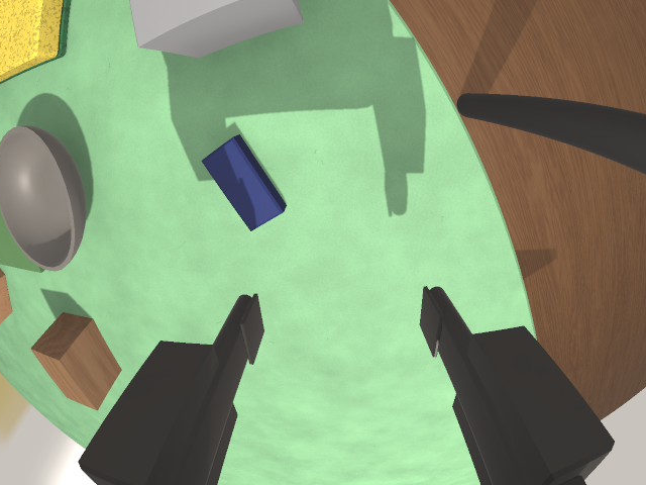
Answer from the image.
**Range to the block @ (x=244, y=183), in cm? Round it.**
13

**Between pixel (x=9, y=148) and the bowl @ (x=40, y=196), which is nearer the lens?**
pixel (x=9, y=148)

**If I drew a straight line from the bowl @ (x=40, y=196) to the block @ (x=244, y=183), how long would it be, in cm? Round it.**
17

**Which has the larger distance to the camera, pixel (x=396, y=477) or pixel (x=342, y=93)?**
pixel (x=396, y=477)

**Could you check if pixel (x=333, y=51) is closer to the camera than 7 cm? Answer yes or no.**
No.

